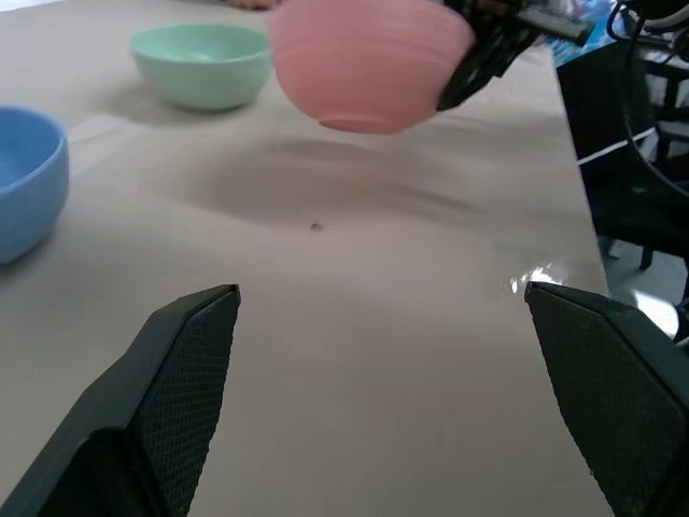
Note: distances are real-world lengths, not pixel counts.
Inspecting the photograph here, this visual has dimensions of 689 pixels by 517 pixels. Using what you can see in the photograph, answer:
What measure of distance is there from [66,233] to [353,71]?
0.645ft

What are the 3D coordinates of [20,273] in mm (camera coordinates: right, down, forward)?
(-177, 7, 229)

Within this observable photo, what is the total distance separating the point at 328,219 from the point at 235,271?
0.075m

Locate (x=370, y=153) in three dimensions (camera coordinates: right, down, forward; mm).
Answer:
(22, -89, 354)

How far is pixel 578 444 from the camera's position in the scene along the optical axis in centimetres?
8.0

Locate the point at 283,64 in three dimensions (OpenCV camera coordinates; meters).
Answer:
(-0.037, -0.118, 0.253)

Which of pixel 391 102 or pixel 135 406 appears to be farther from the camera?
pixel 391 102

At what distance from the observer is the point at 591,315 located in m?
0.077

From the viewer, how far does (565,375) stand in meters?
0.085

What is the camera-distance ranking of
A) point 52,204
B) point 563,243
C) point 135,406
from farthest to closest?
1. point 563,243
2. point 52,204
3. point 135,406

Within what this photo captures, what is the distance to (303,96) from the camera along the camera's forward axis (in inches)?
10.32

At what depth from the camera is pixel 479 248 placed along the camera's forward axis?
0.899ft

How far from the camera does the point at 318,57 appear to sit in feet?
0.787

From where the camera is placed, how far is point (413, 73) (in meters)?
0.244

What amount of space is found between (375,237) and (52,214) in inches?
7.15

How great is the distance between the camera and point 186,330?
0.239ft

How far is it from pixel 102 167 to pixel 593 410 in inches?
13.64

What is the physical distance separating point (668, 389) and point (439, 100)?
0.241m

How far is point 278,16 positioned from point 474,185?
184mm

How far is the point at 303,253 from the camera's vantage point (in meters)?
0.256

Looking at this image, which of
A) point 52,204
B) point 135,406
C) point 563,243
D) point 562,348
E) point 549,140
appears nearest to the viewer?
point 135,406

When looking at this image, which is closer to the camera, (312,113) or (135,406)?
(135,406)

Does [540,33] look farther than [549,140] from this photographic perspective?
No
